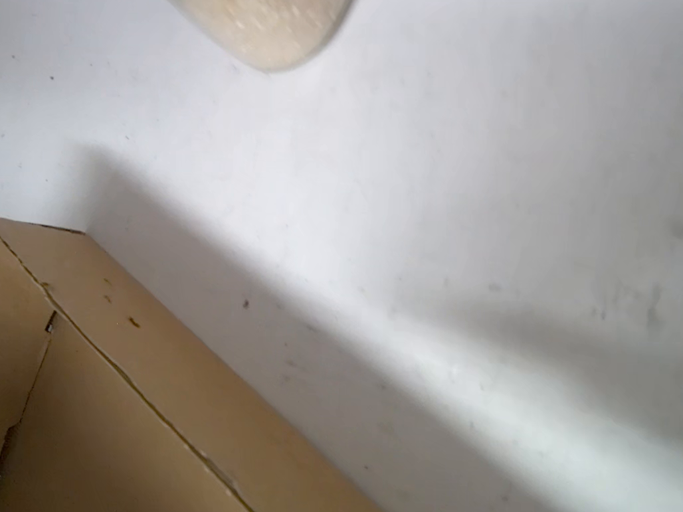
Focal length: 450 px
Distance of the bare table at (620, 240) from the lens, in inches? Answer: 5 inches or so.
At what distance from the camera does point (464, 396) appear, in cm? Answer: That's 14 centimeters.
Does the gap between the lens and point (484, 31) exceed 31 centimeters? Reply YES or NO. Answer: NO.
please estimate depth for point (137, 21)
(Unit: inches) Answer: Maybe 9 inches.
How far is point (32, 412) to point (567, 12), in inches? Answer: Roughly 12 inches.
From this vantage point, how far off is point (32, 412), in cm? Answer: Around 24 centimeters.
